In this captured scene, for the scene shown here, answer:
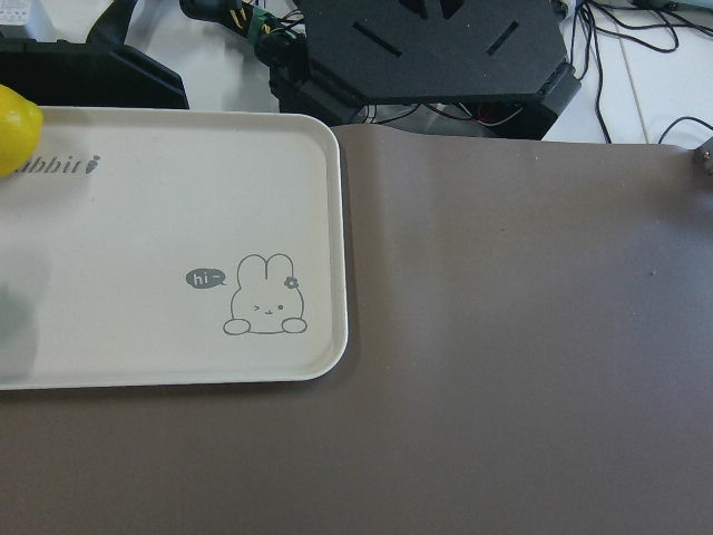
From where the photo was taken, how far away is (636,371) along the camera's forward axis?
404 mm

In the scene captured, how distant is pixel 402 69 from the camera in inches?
17.89

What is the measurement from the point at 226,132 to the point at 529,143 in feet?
0.87

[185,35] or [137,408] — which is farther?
[185,35]

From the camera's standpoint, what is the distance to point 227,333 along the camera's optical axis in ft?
1.23

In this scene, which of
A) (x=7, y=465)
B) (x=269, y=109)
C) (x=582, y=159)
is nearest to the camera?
(x=7, y=465)

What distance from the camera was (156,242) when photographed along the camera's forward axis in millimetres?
392

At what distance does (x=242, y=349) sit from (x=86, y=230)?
15.0cm

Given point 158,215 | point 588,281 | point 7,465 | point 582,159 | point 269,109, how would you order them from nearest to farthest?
point 7,465, point 158,215, point 588,281, point 582,159, point 269,109

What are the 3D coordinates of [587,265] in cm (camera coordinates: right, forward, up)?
(19.2, 43.1, 0.4)

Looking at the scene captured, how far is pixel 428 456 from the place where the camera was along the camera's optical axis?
1.189 ft

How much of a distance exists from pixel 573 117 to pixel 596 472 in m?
0.42

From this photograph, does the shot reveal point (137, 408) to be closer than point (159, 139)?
Yes

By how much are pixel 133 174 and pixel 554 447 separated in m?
0.38

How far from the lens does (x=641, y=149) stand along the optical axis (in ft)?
1.58

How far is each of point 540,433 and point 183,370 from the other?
0.854 ft

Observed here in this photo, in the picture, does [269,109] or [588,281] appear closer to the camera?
[588,281]

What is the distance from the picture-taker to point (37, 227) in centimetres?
38.4

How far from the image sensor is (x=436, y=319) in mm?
398

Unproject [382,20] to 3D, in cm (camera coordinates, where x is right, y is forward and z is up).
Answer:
(2.3, 47.1, 22.7)

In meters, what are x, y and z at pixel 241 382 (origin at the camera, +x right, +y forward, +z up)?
(-0.081, 0.364, -0.079)

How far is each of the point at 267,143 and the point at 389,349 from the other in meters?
0.20

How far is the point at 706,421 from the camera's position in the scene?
396 mm
